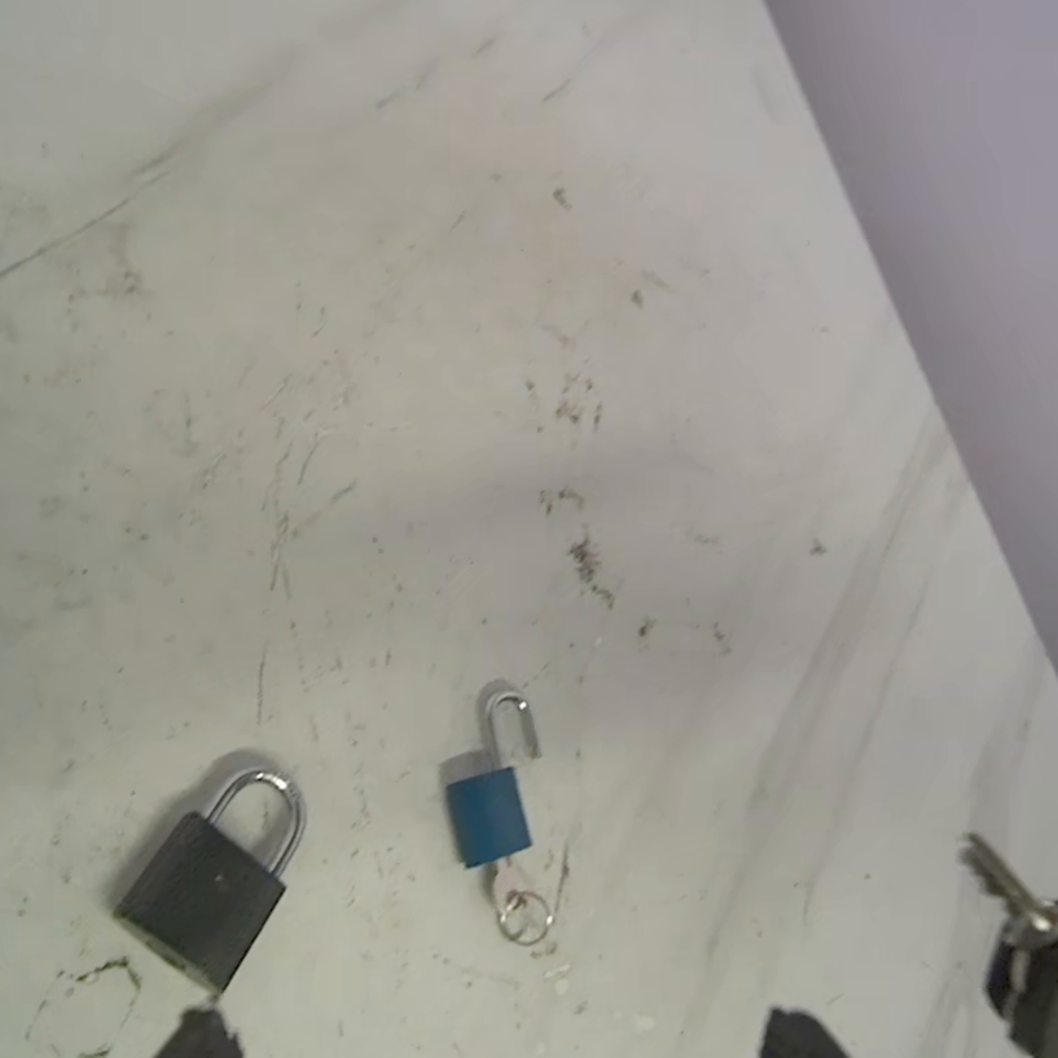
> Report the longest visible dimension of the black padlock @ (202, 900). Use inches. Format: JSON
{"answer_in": 2.1}
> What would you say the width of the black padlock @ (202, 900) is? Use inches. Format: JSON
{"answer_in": 1.2}
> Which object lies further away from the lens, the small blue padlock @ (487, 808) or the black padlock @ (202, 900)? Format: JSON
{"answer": "small blue padlock"}
